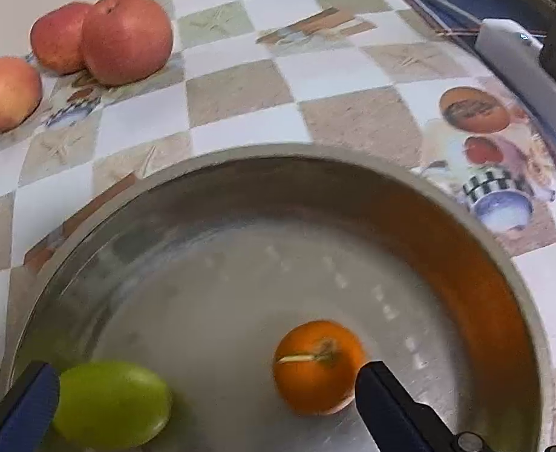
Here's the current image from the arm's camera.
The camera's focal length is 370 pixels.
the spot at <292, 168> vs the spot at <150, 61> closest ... the spot at <292, 168>
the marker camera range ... no marker in this image
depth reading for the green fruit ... 4.7 inches
